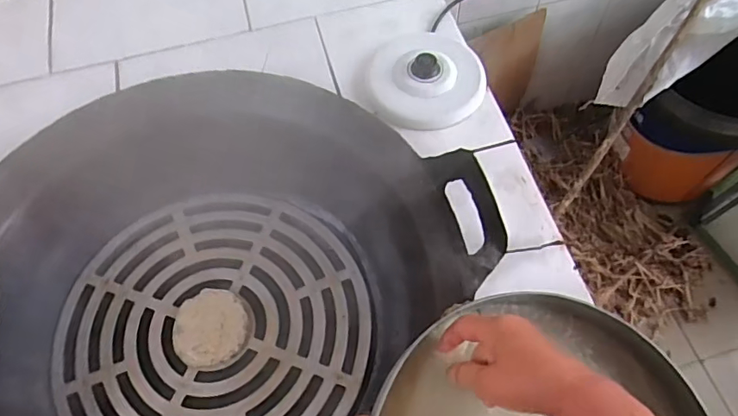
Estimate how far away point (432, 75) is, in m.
0.69
